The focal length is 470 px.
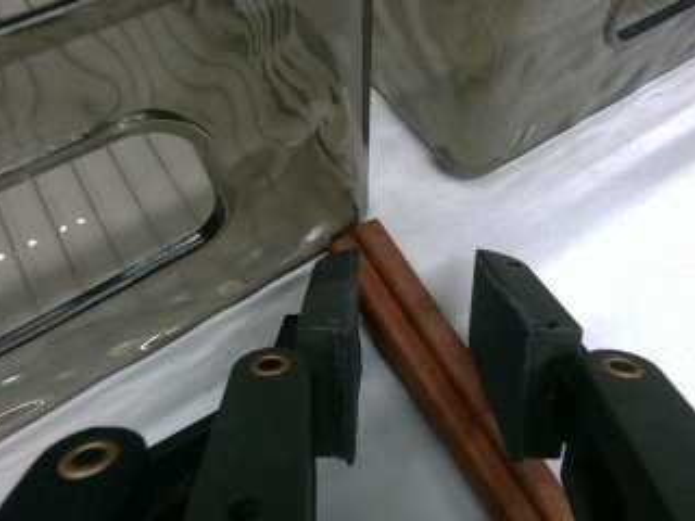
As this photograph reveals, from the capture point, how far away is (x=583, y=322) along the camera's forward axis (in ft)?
0.364

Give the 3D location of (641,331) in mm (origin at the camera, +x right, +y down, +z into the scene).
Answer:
(71, 17, 109)

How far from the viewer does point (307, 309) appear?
0.077 meters

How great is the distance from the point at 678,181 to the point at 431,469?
0.347 ft

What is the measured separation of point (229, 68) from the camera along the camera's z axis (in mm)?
62

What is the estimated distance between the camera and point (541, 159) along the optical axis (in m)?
0.133

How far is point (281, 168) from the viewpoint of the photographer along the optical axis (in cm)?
8.5

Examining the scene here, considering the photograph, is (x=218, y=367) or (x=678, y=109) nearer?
(x=218, y=367)

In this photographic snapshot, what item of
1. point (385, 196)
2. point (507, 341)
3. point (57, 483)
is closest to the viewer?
point (57, 483)

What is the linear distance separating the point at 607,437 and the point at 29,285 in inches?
4.96

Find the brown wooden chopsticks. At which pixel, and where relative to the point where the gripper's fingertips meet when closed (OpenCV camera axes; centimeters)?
(426, 359), offset (-0.1, 1.1, -2.4)

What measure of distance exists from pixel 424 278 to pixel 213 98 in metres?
0.069

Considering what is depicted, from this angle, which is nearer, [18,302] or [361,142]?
[361,142]

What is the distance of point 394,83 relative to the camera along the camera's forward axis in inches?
5.11

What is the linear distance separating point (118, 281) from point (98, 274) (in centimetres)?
3.9

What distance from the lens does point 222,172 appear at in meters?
0.077

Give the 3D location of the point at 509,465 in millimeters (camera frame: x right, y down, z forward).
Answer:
(28, 35, 79)

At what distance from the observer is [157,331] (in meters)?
0.105
